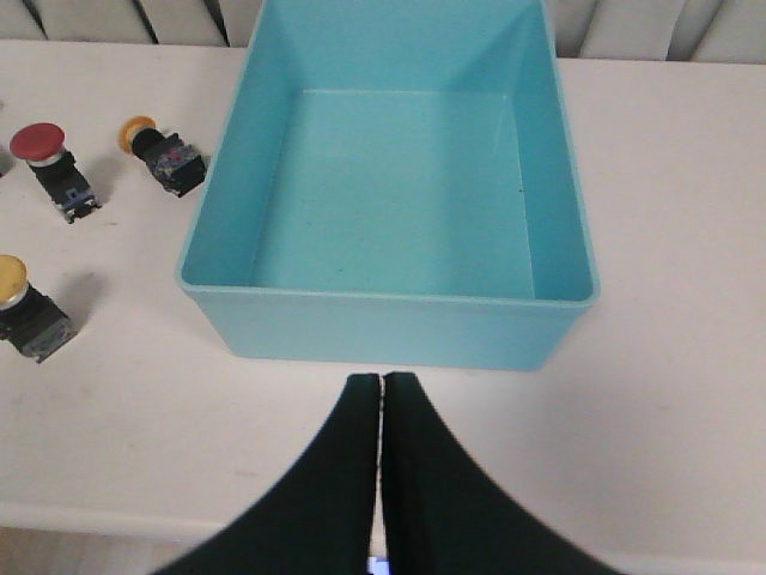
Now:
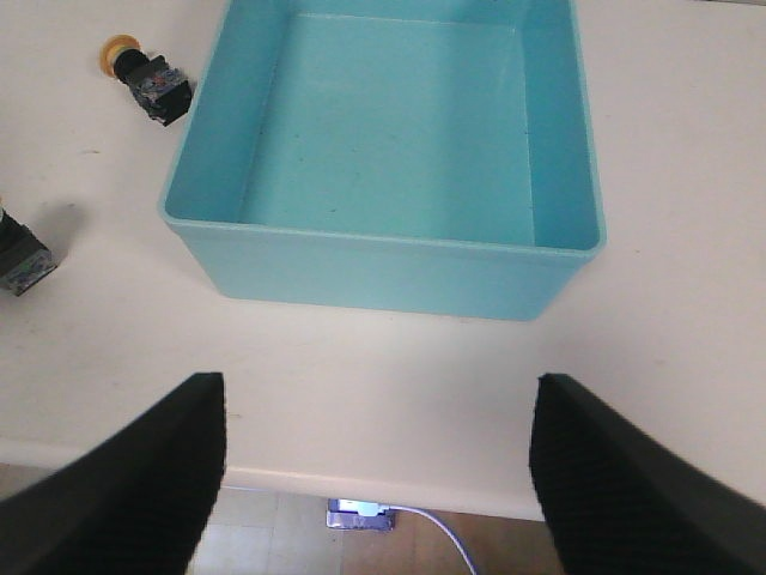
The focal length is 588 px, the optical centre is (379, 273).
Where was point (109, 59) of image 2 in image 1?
[127, 138]
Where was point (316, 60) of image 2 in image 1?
[320, 131]
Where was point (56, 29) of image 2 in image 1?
[78, 111]
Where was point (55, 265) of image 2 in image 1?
[75, 332]
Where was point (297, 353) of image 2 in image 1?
[308, 411]
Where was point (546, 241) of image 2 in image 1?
[545, 293]
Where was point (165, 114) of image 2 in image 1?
[180, 186]
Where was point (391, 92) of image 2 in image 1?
[392, 158]
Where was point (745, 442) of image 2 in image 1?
[754, 486]
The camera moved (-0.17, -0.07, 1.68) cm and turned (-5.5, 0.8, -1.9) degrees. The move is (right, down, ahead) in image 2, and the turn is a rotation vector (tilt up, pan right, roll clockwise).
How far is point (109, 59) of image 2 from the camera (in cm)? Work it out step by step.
Match in image 1: (127, 138)
Lens distortion: small
With the camera's turn undone = (127, 138) rotated by (5.5, -0.8, 1.9) degrees = (116, 67)
Disparity in y = 67 − 59 = 8 px, too small to triangulate
Depth by eye ≈ 46.9 cm
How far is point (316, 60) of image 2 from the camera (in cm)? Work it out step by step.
Match in image 1: (320, 131)
Lens distortion: small
With the camera's turn undone = (320, 131) rotated by (5.5, -0.8, 1.9) degrees = (316, 67)
Disparity in y = 67 − 60 = 7 px, too small to triangulate
Depth by eye ≈ 51.2 cm
